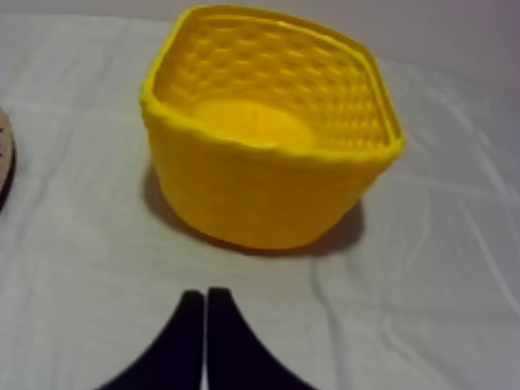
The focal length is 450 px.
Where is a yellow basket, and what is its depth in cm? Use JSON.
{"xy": [268, 113], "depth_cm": 46.6}
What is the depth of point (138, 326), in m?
0.281
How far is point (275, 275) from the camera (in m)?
0.327
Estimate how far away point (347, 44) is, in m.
0.407
